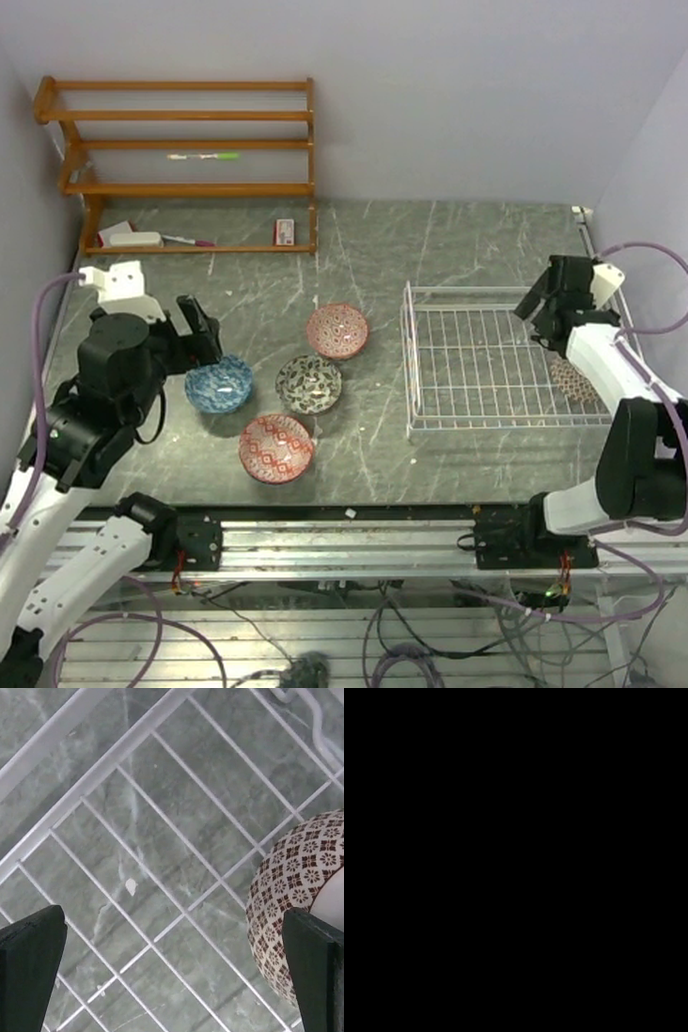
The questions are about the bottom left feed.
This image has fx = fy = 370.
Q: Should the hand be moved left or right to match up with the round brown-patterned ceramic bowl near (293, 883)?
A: It's right for the round brown-patterned ceramic bowl near (293, 883).
